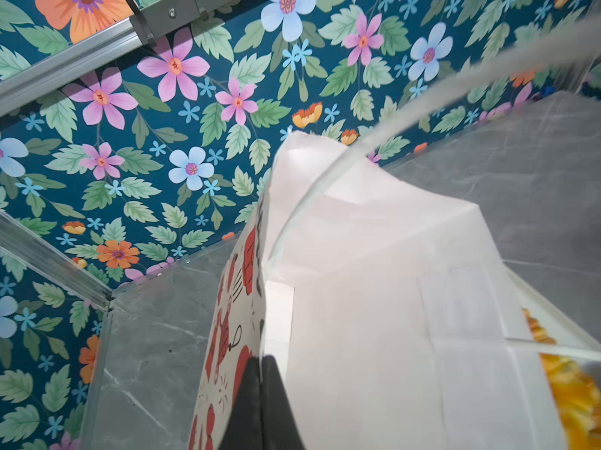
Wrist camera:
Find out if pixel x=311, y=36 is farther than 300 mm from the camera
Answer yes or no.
Yes
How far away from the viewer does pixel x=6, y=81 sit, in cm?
27.1 cm
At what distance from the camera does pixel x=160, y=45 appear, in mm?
344 mm
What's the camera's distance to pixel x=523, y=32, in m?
0.570 m
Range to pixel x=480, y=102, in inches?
25.2 in
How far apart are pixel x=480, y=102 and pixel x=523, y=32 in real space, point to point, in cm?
11.9 cm
